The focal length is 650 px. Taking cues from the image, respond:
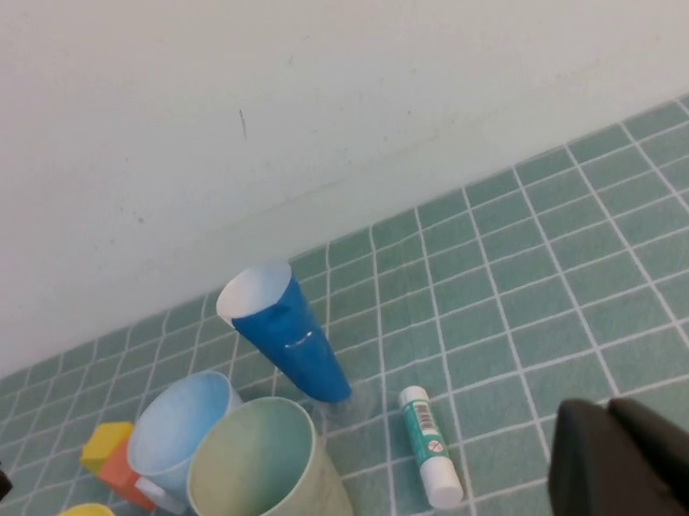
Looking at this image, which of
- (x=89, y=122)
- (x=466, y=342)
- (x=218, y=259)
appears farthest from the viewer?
(x=218, y=259)

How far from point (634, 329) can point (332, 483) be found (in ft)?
0.65

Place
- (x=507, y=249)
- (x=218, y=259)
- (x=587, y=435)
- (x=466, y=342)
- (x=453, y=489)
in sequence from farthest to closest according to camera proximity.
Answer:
(x=218, y=259) → (x=507, y=249) → (x=466, y=342) → (x=453, y=489) → (x=587, y=435)

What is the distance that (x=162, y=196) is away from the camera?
58.0 cm

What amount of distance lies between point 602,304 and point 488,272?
9.0 cm

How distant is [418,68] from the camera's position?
0.51 m

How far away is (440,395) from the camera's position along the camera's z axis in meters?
0.41

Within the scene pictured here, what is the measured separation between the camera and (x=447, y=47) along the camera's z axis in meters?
0.51

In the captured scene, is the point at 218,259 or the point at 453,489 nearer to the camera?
the point at 453,489

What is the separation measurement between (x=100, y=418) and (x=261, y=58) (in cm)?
33.1

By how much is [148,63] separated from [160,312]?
0.26m

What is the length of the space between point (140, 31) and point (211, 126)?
0.291ft

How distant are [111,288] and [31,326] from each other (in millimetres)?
103

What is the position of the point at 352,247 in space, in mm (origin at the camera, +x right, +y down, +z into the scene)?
(15, -17, 580)

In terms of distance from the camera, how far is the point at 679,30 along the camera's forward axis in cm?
50.4

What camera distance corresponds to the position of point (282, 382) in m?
0.49

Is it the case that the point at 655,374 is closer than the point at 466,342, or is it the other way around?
the point at 655,374

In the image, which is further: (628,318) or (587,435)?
(628,318)

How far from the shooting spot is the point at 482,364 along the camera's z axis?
41.5 centimetres

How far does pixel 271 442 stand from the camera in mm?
403

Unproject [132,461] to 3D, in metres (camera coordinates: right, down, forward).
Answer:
(-0.138, 0.133, 0.445)

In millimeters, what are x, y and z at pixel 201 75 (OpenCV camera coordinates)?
(-105, -150, 512)

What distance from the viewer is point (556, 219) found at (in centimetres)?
48.9
